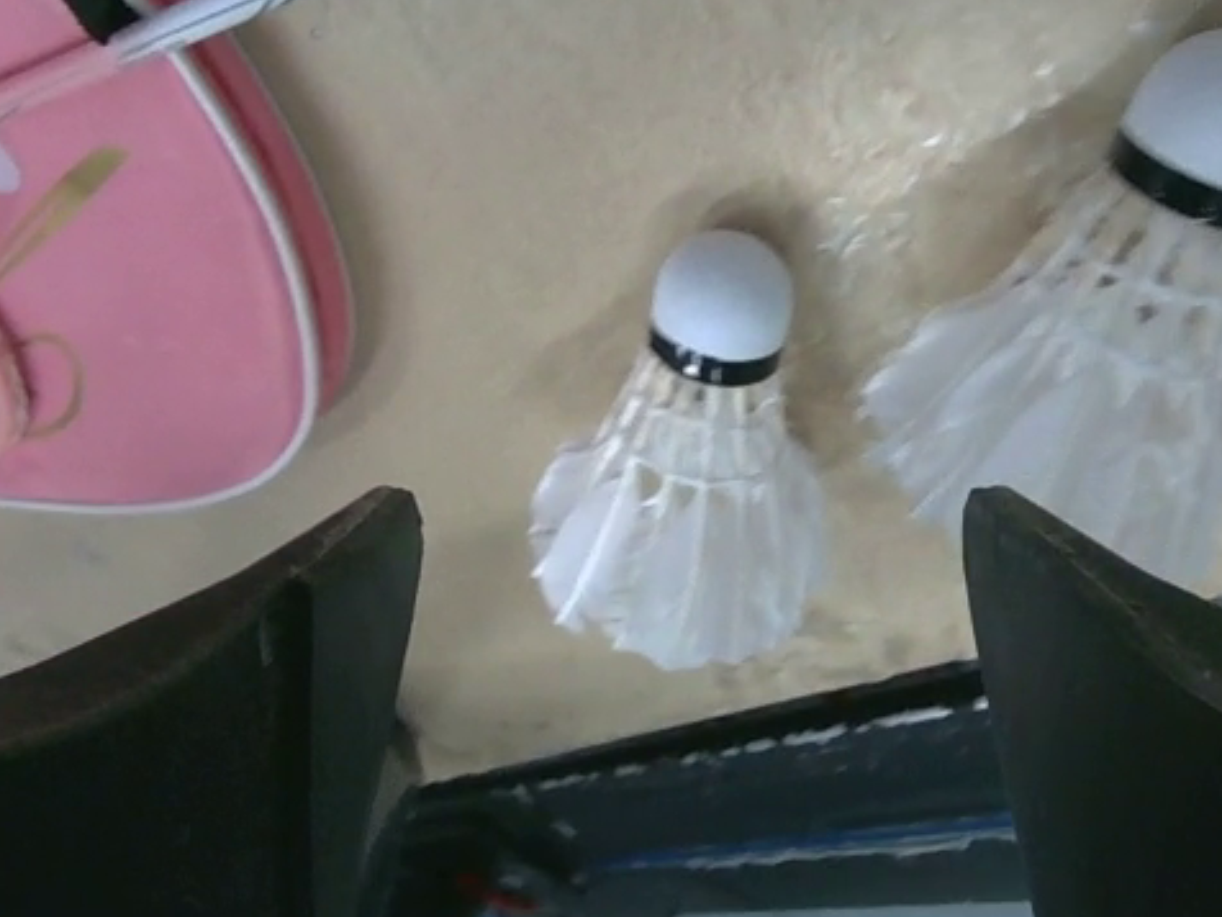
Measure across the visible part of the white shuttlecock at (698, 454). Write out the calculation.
Real size: about 5.2 cm
Edge pixels: (615, 407), (823, 525)
Apparent size = sqrt((823 - 615)^2 + (525 - 407)^2) = 239 px
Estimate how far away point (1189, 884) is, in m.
0.081
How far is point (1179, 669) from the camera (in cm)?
8.5
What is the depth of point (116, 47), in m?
0.199
